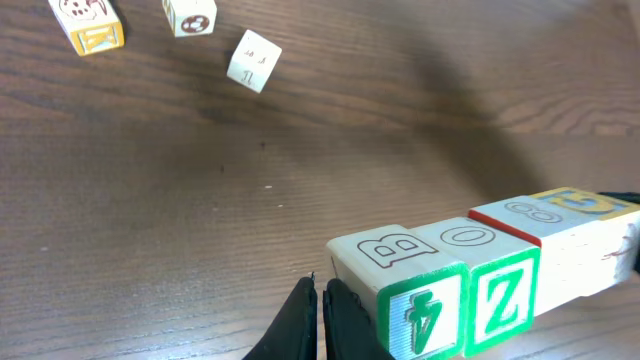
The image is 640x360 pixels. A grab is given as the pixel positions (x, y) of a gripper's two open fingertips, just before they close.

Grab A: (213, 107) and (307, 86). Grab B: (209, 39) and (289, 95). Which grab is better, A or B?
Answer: B

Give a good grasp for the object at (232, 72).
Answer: [[221, 51], [279, 84]]

